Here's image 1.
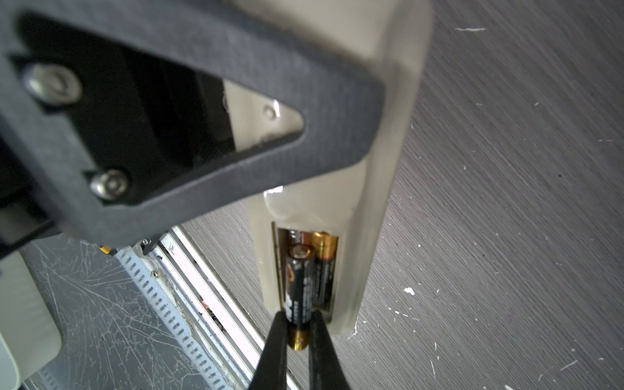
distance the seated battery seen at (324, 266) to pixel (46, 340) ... 598 mm
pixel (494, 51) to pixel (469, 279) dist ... 200 mm
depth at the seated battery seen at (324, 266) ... 81 mm
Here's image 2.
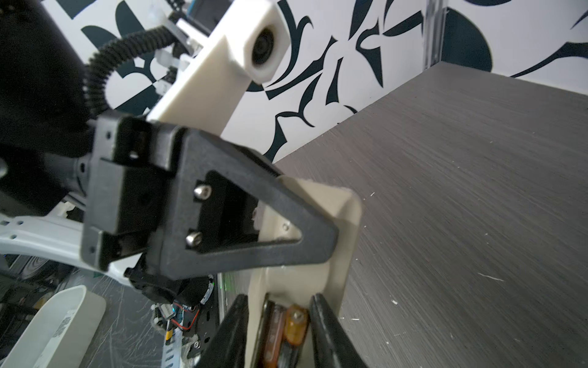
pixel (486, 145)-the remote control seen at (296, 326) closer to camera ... the remote control seen at (296, 326)
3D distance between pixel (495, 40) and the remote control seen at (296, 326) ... 688 mm
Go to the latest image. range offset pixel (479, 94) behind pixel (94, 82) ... 328 mm
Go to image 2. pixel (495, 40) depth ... 451 mm
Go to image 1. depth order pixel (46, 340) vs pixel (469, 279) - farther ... pixel (46, 340)
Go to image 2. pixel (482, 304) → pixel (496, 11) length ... 549 mm
